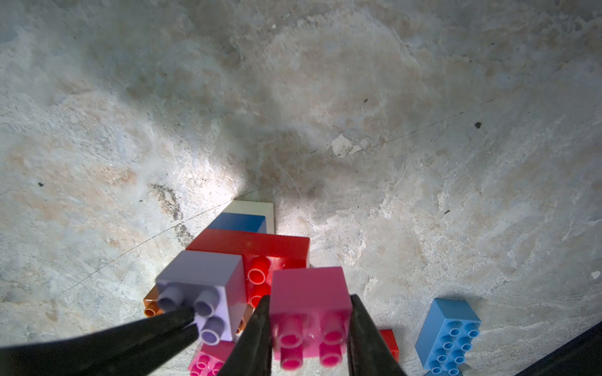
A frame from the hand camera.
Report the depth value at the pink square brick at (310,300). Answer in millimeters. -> around 79 millimeters
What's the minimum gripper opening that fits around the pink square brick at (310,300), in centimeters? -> around 2.9 centimeters
